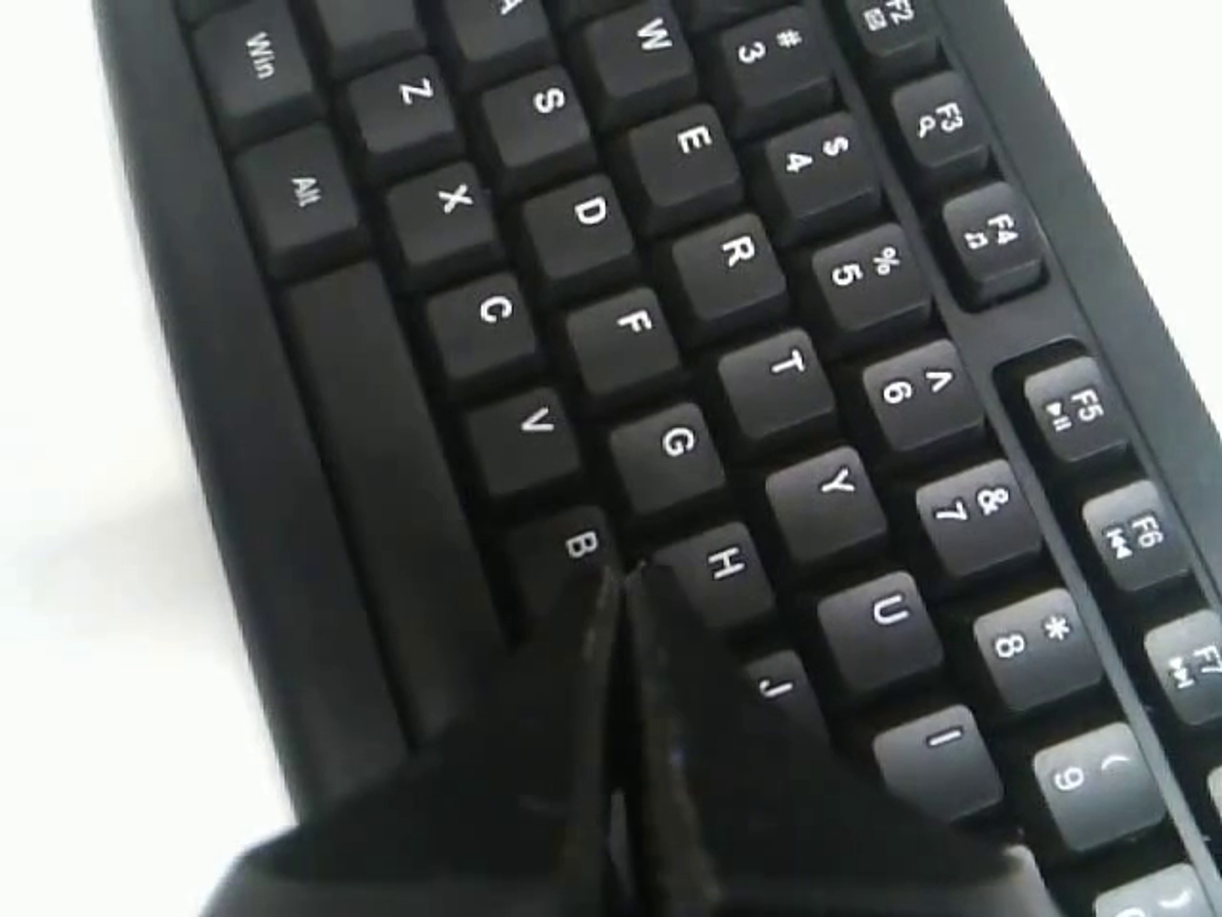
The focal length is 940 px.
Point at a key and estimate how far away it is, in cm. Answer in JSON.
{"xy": [294, 186], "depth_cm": 14.9}
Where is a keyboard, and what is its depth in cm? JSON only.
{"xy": [753, 295], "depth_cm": 14.3}
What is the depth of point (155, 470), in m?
0.159
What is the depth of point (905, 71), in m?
0.148
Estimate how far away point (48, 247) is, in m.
0.165
